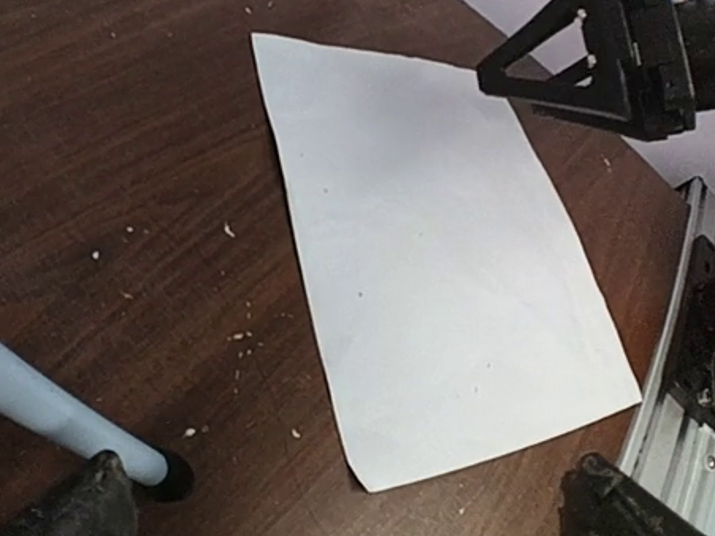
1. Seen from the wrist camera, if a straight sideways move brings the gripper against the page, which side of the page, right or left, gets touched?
left
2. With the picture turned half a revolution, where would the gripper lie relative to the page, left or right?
right
